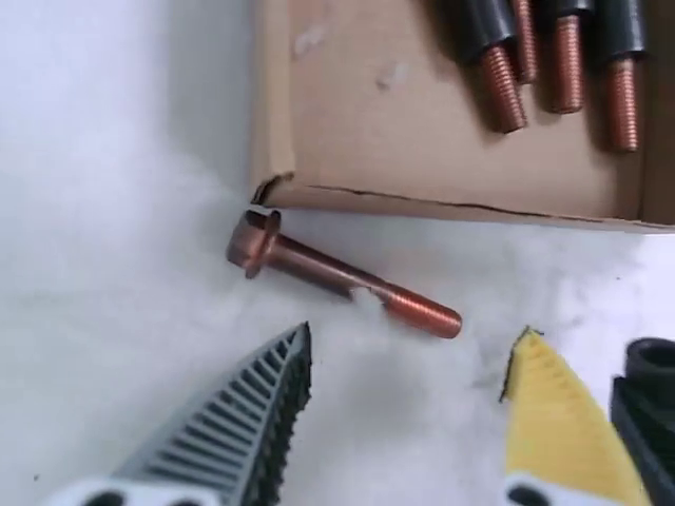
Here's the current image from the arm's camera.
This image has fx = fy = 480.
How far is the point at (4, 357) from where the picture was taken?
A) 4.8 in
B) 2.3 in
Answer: A
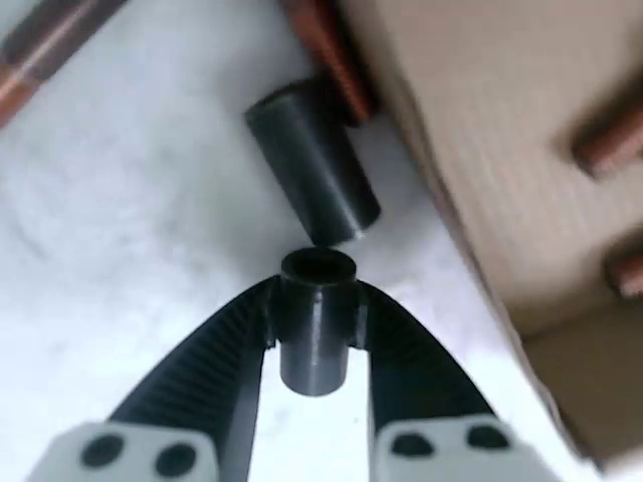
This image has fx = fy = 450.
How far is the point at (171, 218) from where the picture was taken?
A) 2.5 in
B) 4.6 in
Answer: B
